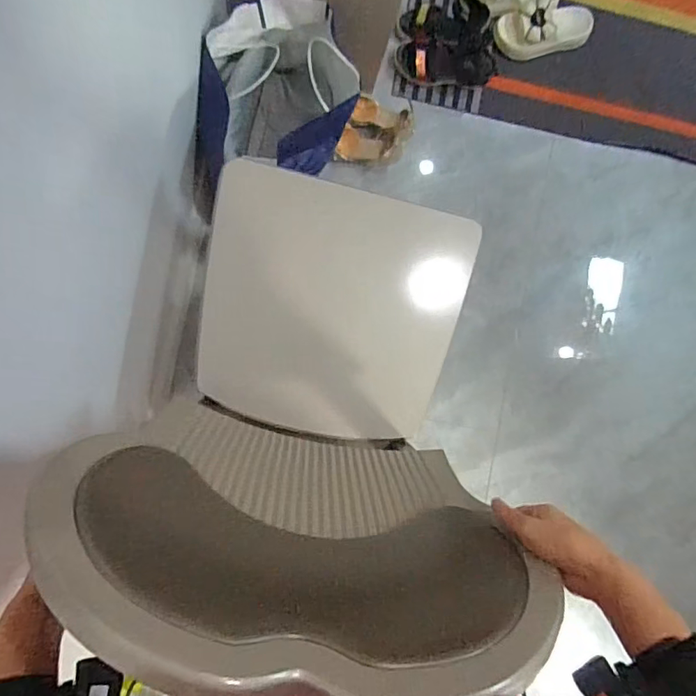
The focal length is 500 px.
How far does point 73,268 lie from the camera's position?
2.043ft

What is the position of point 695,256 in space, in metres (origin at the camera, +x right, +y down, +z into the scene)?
(0.827, -0.218, 1.191)

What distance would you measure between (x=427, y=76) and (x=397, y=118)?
0.438ft

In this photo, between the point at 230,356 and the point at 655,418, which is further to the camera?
the point at 655,418

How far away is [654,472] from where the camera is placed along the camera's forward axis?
1.176 m

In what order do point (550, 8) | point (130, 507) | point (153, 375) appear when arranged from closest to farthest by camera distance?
point (130, 507)
point (153, 375)
point (550, 8)

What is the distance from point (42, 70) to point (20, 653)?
1.762 feet

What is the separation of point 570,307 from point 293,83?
82.0cm

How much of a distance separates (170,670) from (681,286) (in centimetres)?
131.2

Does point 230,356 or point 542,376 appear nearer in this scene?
point 230,356

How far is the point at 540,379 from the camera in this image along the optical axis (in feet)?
3.889

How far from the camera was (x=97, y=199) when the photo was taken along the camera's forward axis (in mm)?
655

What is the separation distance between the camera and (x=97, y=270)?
67.9 cm

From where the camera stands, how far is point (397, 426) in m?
0.769

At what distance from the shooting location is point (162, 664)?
0.278m

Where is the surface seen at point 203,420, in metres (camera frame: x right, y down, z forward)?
(-0.172, 0.087, 0.599)

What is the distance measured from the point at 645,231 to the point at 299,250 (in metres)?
0.914

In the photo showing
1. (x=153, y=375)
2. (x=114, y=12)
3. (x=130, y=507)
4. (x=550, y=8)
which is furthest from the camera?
(x=550, y=8)

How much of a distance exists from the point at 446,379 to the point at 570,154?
603 millimetres

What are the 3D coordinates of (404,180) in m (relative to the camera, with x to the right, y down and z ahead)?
(0.134, -0.399, 1.195)

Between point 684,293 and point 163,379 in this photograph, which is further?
point 684,293

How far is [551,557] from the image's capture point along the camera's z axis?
0.420m

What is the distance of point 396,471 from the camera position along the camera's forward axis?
28.22 inches
